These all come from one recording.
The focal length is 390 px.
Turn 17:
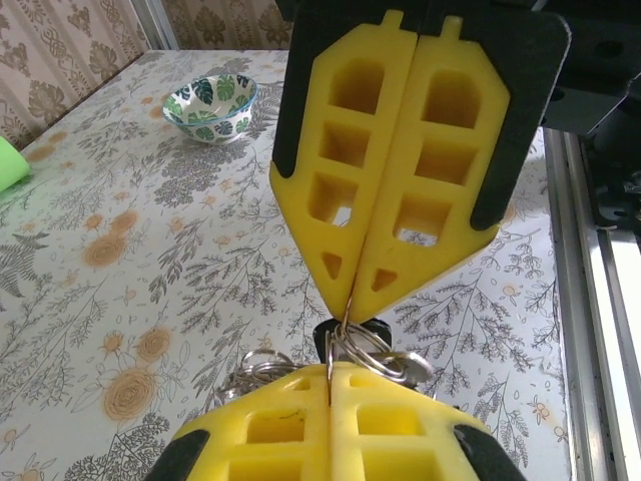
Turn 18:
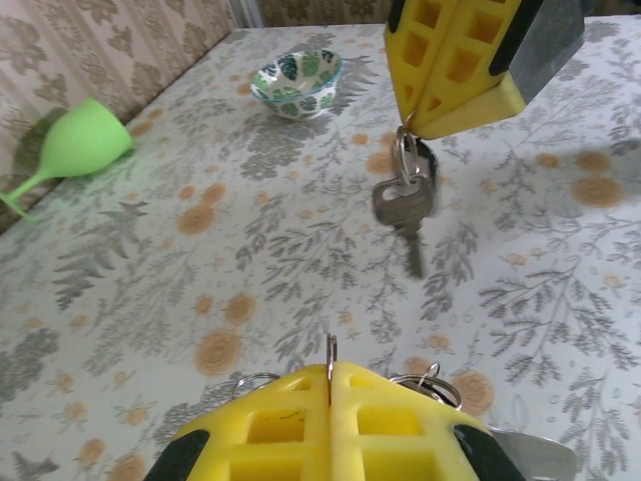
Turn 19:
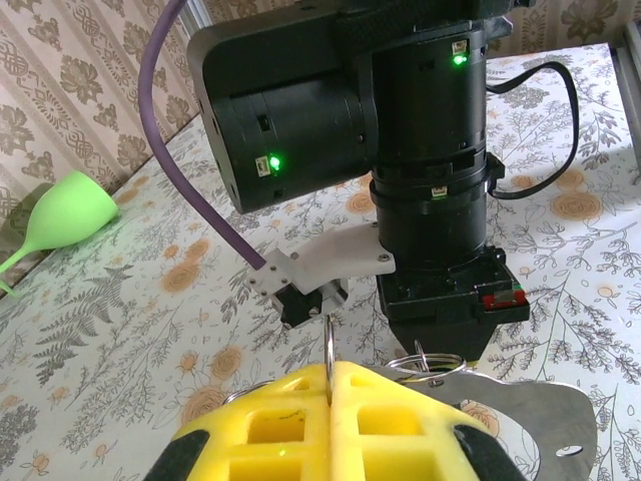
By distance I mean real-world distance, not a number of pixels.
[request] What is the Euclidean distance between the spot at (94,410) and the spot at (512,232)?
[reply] around 39.9 cm
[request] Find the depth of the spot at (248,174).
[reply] around 14.1 cm
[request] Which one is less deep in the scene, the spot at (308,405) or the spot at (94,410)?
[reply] the spot at (308,405)
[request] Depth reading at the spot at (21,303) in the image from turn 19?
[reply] around 49.2 cm
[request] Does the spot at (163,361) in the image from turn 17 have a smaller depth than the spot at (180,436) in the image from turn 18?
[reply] nope
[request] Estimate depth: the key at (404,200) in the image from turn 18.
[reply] around 15.3 cm
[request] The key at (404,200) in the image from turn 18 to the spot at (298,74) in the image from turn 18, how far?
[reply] around 45.6 cm
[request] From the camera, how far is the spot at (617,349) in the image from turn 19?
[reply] around 25.1 cm
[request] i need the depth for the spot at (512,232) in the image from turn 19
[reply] around 34.5 cm
